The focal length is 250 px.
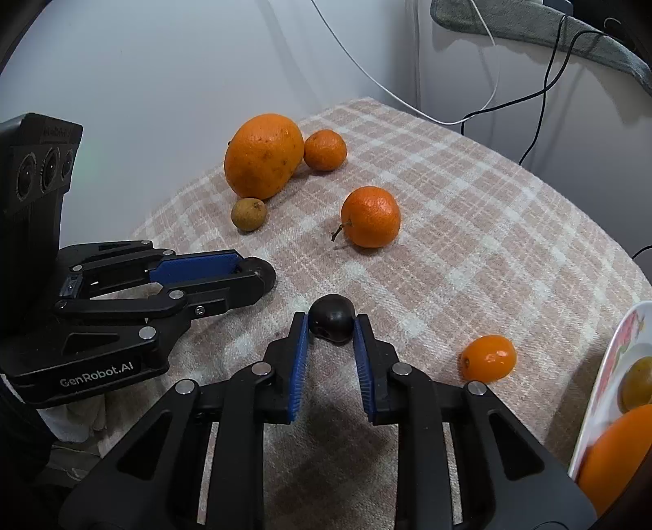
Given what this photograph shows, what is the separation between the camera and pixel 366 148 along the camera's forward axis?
0.738 feet

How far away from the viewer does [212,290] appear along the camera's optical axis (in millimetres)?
113

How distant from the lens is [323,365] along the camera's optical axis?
118 millimetres

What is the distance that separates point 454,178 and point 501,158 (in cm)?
7.0

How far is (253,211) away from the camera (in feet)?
0.575

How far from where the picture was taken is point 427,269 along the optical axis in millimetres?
140

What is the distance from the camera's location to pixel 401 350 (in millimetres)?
116

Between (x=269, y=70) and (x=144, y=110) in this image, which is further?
(x=269, y=70)

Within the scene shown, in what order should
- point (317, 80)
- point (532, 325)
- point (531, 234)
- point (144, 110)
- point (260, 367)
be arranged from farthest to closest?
point (317, 80) → point (144, 110) → point (531, 234) → point (532, 325) → point (260, 367)

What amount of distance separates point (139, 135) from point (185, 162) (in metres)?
0.068

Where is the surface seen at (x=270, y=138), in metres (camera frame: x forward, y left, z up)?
(0.159, 0.040, 0.084)

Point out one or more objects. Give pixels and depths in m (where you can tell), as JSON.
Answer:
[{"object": "kumquat", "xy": [487, 358], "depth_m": 0.088}, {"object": "large orange", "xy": [264, 155], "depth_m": 0.161}, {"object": "plate", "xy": [611, 359]}, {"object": "mandarin", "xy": [371, 215], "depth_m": 0.136}, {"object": "longan", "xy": [248, 213], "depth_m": 0.174}]

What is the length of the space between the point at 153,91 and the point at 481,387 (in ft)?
1.065

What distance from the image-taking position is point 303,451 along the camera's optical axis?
0.092 m

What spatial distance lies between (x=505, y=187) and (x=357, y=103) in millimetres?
224

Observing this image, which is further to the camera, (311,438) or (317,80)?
(317,80)

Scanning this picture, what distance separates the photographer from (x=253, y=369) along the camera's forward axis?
76mm

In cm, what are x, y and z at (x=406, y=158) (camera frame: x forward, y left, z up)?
(20.5, -7.1, 8.9)
